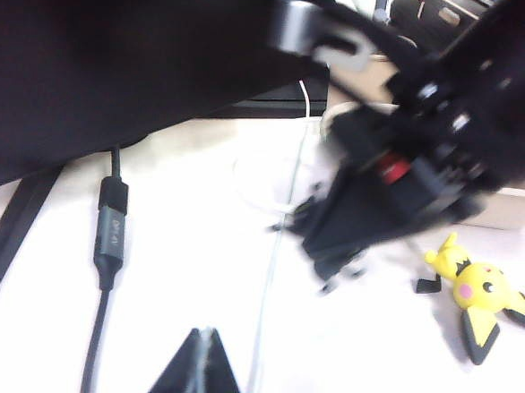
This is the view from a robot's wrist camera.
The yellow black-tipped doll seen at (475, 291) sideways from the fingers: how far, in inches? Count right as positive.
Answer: +5.5
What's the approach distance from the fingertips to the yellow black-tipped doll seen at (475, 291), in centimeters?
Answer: 11.0
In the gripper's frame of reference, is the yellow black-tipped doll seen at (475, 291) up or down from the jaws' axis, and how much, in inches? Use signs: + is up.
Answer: -3.6
